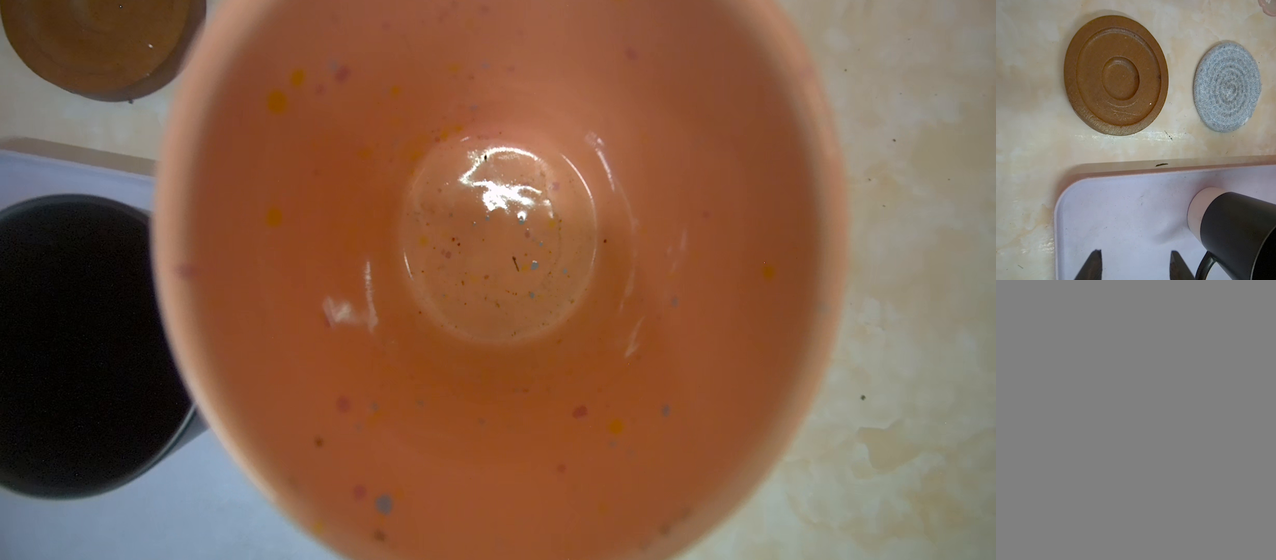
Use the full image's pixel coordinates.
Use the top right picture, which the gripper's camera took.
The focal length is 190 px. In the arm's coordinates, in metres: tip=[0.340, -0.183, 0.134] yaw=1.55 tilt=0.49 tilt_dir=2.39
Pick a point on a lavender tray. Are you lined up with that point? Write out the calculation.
Lavender tray: at (1117, 208)
Going straight down, the gripper lands at: (1096, 189)
Gap right in the picture ≈ 0.024 m
Gap up in the picture ≈ -0.025 m
Picture right, in the arm's axes = (cos(yaw), sin(yaw)) = (cos(1.55), sin(1.55)) = (0.021, 1.000)
Picture up, in the arm's axes = (-sin(yaw), cos(yaw)) = (-1.000, 0.021)
Move = gap right * picture right + gap up * picture up = 0.024 * (0.021, 1.000) + (-0.025) * (-1.000, 0.021) = (0.026, 0.023) m
New position = tip + move = (0.340, -0.183) + (0.026, 0.023) = (0.366, -0.160) m
Length of the move = sqrt(0.026^2 + 0.023^2) = 0.035 m
Lined up (within 0.02 m)? 0.035 >= 0.02, so no
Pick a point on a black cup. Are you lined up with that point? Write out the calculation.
Black cup: at (1250, 243)
Going straight down, the gripper lands at: (1096, 189)
Gap right in the picture ≈ 0.116 m
Gap up in the picture ≈ -0.031 m
Picture right, in the arm's axes = (cos(yaw), sin(yaw)) = (cos(1.55), sin(1.55)) = (0.021, 1.000)
Picture up, in the arm's axes = (-sin(yaw), cos(yaw)) = (-1.000, 0.021)
Move = gap right * picture right + gap up * picture up = 0.116 * (0.021, 1.000) + (-0.031) * (-1.000, 0.021) = (0.033, 0.115) m
New position = tip + move = (0.340, -0.183) + (0.033, 0.115) = (0.373, -0.068) m
Length of the move = sqrt(0.033^2 + 0.115^2) = 0.120 m
Lined up (within 0.02 m)? 0.120 >= 0.02, so no
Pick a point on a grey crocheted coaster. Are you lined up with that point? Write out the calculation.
Grey crocheted coaster: at (1226, 85)
Going straight down, the gripper lands at: (1096, 189)
Gap right in the picture ≈ 0.167 m
Gap up in the picture ≈ 0.112 m
Picture right, in the arm's axes = (cos(yaw), sin(yaw)) = (cos(1.55), sin(1.55)) = (0.021, 1.000)
Picture up, in the arm's axes = (-sin(yaw), cos(yaw)) = (-1.000, 0.021)
Move = gap right * picture right + gap up * picture up = 0.167 * (0.021, 1.000) + 0.112 * (-1.000, 0.021) = (-0.108, 0.169) m
New position = tip + move = (0.340, -0.183) + (-0.108, 0.169) = (0.232, -0.014) m
Length of the move = sqrt((-0.108)^2 + 0.169^2) = 0.201 m
Lined up (within 0.02 m)? 0.201 >= 0.02, so no
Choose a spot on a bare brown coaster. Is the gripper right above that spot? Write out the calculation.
Bare brown coaster: at (1116, 75)
Going straight down, the gripper lands at: (1096, 189)
Gap right in the picture ≈ 0.022 m
Gap up in the picture ≈ 0.111 m
Picture right, in the arm's axes = (cos(yaw), sin(yaw)) = (cos(1.55), sin(1.55)) = (0.021, 1.000)
Picture up, in the arm's axes = (-sin(yaw), cos(yaw)) = (-1.000, 0.021)
Move = gap right * picture right + gap up * picture up = 0.022 * (0.021, 1.000) + 0.111 * (-1.000, 0.021) = (-0.111, 0.024) m
New position = tip + move = (0.340, -0.183) + (-0.111, 0.024) = (0.229, -0.159) m
Length of the move = sqrt((-0.111)^2 + 0.024^2) = 0.114 m
Lined up (within 0.02 m)? 0.114 >= 0.02, so no
